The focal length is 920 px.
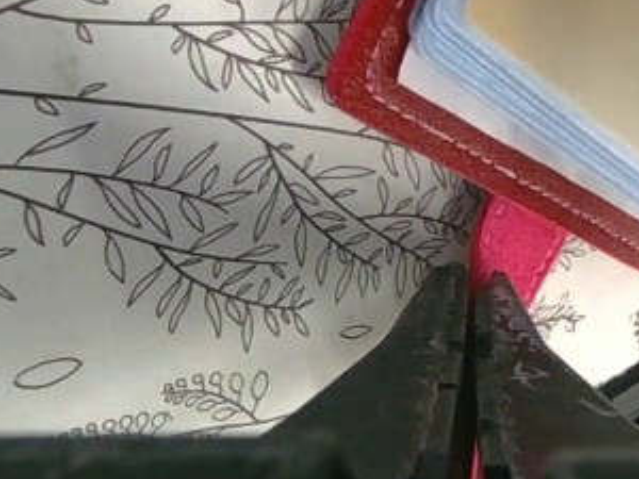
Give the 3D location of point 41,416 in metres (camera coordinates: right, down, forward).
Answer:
(-0.035, 0.022, 0.128)

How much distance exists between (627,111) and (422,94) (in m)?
0.040

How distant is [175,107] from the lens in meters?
0.118

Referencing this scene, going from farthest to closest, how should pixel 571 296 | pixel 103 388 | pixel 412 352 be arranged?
pixel 571 296, pixel 103 388, pixel 412 352

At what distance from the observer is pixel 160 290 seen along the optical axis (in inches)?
5.06

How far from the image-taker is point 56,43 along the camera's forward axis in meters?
0.107

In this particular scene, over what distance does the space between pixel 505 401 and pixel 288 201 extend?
0.054 meters

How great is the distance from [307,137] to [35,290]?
0.130ft

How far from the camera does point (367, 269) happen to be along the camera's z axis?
14.6 cm

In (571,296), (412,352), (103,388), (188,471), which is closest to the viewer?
(188,471)

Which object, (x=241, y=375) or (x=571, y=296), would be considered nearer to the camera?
(x=241, y=375)

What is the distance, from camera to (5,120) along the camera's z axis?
10.9 centimetres

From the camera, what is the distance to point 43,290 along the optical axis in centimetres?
12.0

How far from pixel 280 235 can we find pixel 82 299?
2.8 cm

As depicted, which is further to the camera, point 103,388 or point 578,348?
point 578,348

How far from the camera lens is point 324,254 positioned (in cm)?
14.0

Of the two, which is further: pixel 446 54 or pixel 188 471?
pixel 446 54

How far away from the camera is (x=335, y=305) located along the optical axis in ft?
0.478

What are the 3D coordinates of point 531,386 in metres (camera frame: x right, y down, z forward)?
(0.022, 0.015, 0.092)

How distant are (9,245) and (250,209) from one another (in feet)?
0.101

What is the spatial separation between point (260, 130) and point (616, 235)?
7.0 cm

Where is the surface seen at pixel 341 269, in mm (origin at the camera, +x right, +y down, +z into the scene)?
(4, 4, 143)

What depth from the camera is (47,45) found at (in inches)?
4.21
